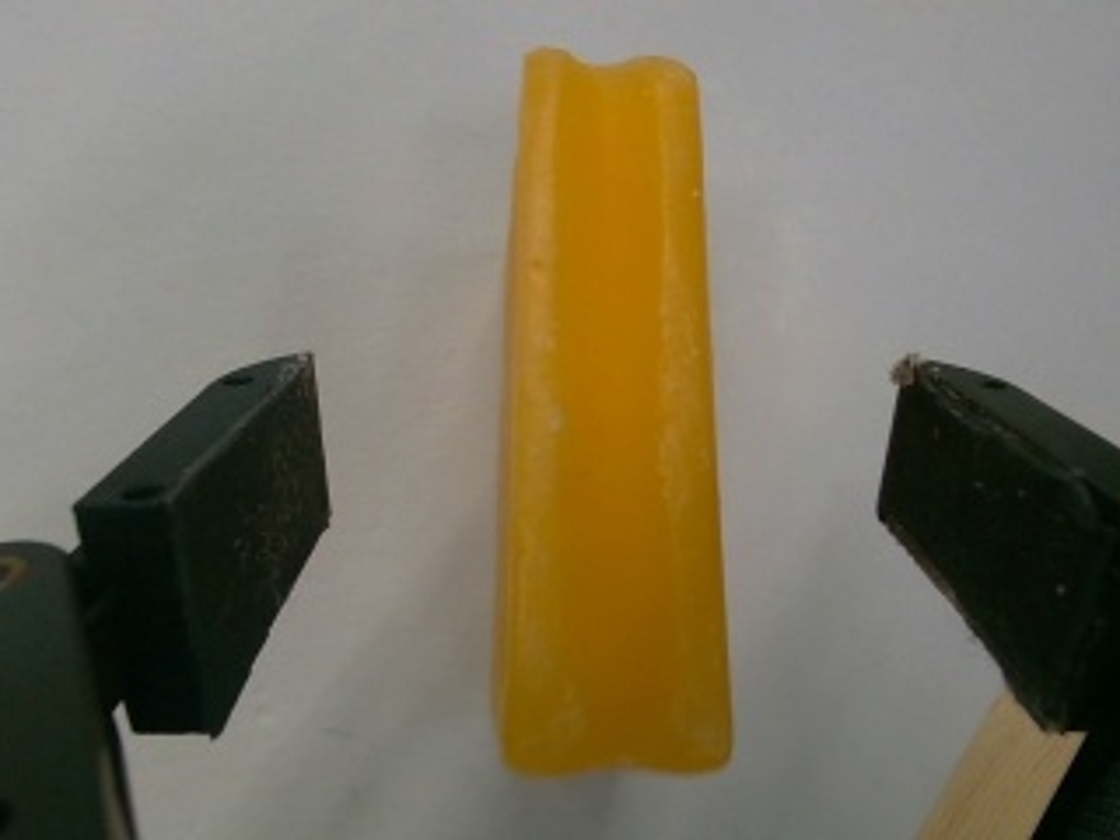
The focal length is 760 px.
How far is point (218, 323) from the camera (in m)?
0.174
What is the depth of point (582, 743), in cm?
9.7
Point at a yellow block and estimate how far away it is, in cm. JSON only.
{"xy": [610, 680], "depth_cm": 9.9}
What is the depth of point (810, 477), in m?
0.179
